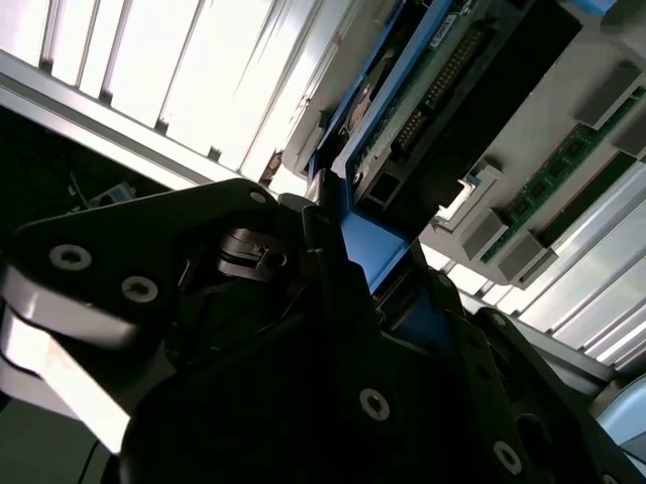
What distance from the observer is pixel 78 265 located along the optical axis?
6.7cm

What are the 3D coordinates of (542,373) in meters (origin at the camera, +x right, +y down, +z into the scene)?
(0.058, 0.035, 0.104)

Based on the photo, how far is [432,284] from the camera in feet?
0.398

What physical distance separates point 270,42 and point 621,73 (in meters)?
0.207

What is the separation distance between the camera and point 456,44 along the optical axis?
10.8 centimetres

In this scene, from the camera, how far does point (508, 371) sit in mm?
107

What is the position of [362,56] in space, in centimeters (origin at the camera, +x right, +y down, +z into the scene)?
(2.5, -11.0, 23.9)

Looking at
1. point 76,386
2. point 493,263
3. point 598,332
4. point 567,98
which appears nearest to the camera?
point 76,386

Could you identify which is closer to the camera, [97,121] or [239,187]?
[239,187]

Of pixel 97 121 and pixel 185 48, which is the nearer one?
pixel 185 48

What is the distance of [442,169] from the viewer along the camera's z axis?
11.2 centimetres

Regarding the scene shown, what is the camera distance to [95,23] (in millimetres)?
242

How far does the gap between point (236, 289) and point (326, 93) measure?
18.1 centimetres

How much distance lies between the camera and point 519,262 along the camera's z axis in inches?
11.24

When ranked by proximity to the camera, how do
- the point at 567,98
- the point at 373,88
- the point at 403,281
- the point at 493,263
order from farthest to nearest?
the point at 493,263 → the point at 567,98 → the point at 373,88 → the point at 403,281

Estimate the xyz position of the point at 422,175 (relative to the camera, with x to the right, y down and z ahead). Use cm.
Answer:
(2.9, -1.8, 11.4)

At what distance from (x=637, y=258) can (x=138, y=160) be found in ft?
1.266

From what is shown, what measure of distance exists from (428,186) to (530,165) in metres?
0.188

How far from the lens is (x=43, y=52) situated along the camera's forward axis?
0.825 ft

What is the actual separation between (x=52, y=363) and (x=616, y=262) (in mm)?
371

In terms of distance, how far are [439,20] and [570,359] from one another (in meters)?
0.358

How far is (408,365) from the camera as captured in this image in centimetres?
8.7

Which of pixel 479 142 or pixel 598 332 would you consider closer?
pixel 479 142
